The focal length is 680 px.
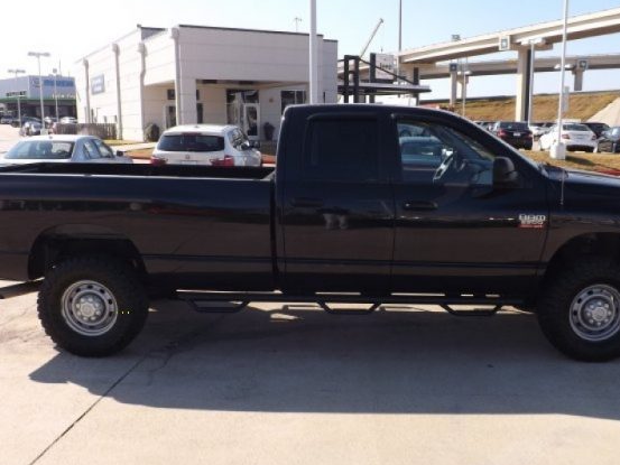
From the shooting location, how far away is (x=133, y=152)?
31.0m

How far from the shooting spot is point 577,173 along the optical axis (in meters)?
6.07

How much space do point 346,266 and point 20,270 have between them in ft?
8.78

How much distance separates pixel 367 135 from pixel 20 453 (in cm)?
339

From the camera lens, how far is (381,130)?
5608 mm

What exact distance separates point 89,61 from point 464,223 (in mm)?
55765

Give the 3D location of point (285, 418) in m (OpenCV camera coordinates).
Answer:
(-0.16, 1.25, 4.55)

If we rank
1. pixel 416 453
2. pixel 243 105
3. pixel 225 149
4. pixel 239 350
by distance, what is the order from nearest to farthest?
pixel 416 453 → pixel 239 350 → pixel 225 149 → pixel 243 105

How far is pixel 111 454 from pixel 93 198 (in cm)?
220

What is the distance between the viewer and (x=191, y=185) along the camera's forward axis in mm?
5517

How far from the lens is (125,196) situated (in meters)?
5.51

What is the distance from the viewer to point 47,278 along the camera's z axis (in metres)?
5.65

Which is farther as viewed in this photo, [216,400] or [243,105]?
[243,105]

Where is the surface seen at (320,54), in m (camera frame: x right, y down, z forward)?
(0.52, -8.93, 34.64)

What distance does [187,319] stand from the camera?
7.01 meters

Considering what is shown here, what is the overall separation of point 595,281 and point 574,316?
336 mm

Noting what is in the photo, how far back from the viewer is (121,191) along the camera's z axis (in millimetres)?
5513

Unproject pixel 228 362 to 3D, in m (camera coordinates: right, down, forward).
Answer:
(-0.68, 1.08, 5.66)

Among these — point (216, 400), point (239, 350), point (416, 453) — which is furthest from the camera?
point (239, 350)

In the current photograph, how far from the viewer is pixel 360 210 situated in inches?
213

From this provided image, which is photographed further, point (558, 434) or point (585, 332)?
point (585, 332)

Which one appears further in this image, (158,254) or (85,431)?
(158,254)

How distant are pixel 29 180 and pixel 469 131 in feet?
11.6
